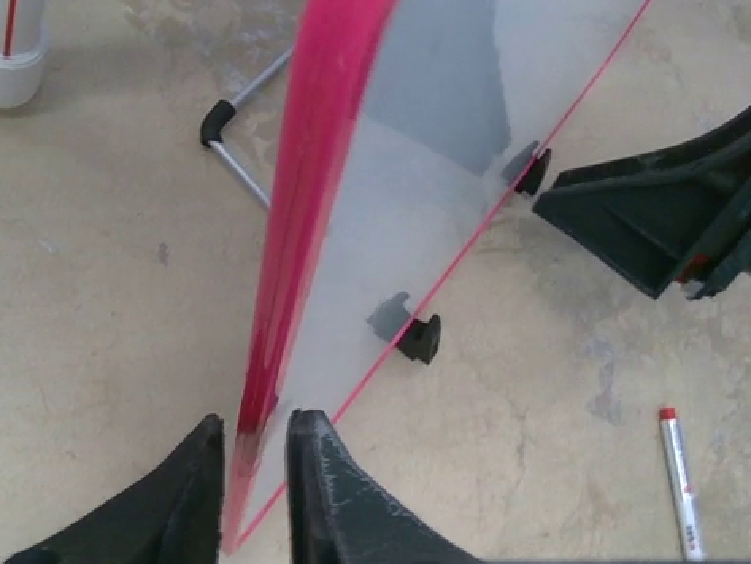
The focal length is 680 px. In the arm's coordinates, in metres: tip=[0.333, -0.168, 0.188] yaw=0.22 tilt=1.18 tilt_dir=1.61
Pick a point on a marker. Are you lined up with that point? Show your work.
Marker: at (681, 490)
Going straight down, the gripper lands at: (116, 470)
Offset right in the picture ≈ 0.371 m
Offset up in the picture ≈ -0.001 m
Picture right, in the arm's axes = (cos(yaw), sin(yaw)) = (cos(0.22), sin(0.22)) = (0.976, 0.218)
Picture up, in the arm's axes = (-sin(yaw), cos(yaw)) = (-0.218, 0.976)
Move = offset right × picture right + offset up × picture up = 0.371 × (0.976, 0.218) + (-0.001) × (-0.218, 0.976) = (0.362, 0.080) m
Goal = tip + move = (0.333, -0.168) + (0.362, 0.080) = (0.695, -0.088) m
Length of the move = √(0.362² + 0.080²) = 0.371 m
Lined up (within 0.02 m)? 0.371 ≥ 0.02, so no
